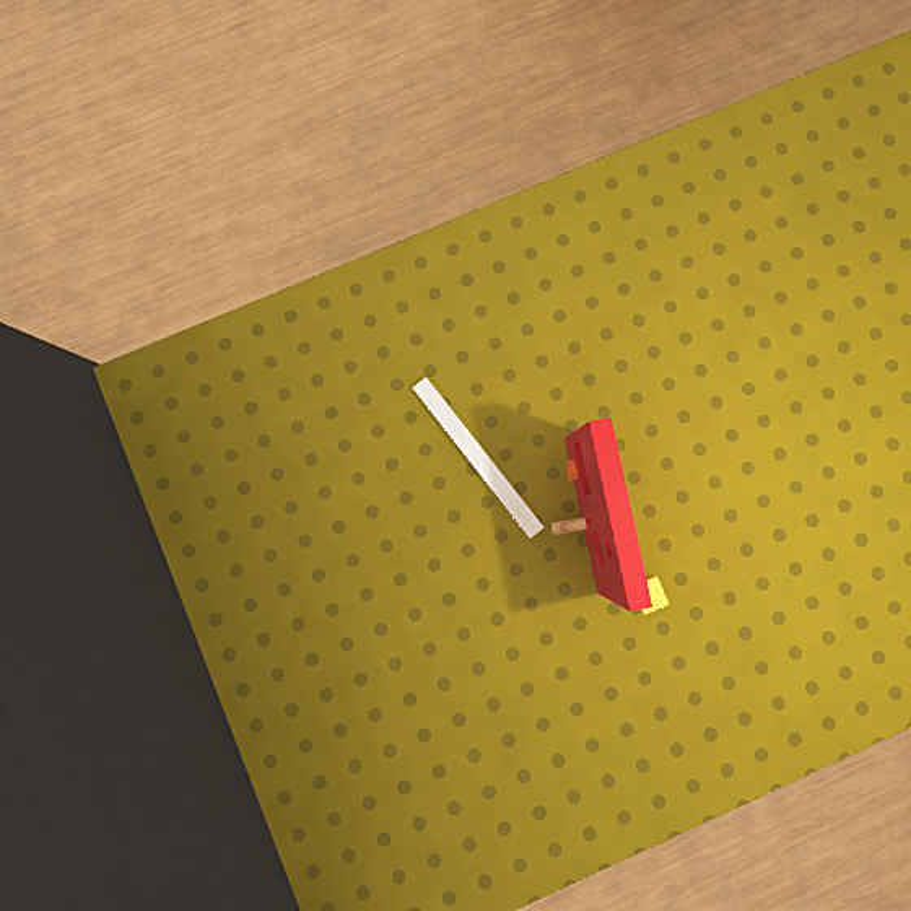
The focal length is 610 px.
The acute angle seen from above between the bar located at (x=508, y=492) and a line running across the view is 52 deg.
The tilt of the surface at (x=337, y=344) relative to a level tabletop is 0 deg.
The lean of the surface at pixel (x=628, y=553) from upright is 90 deg.
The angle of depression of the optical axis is 85 deg.
